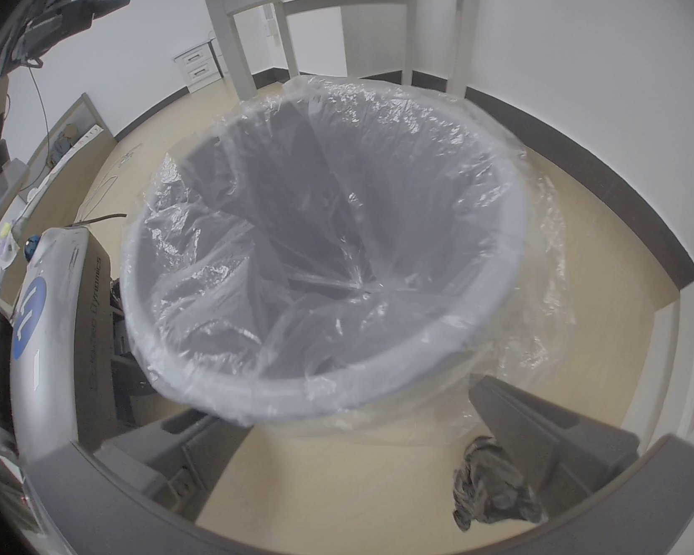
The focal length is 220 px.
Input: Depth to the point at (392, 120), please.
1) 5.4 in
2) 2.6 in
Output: 1) 5.4 in
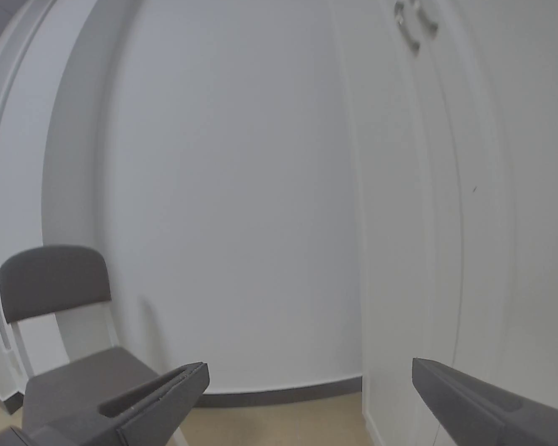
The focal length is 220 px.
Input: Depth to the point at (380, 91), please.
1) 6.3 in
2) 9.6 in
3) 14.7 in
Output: 3) 14.7 in
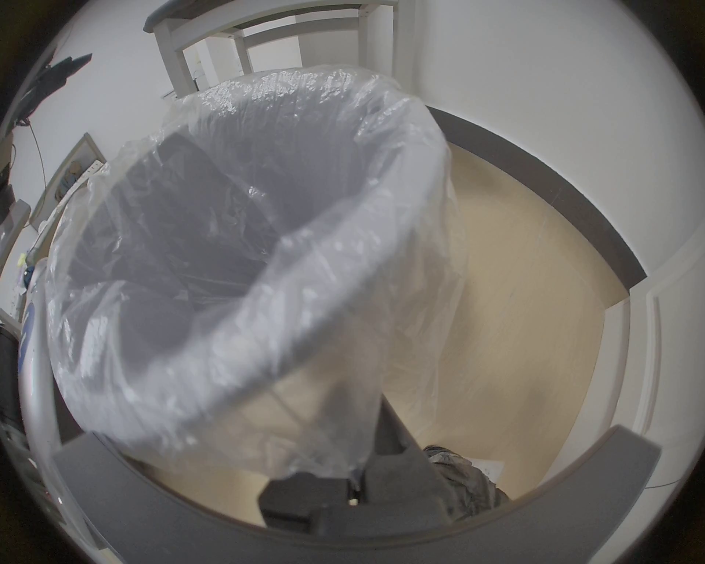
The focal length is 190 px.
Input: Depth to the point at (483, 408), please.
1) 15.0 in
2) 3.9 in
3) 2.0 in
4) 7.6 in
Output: 4) 7.6 in
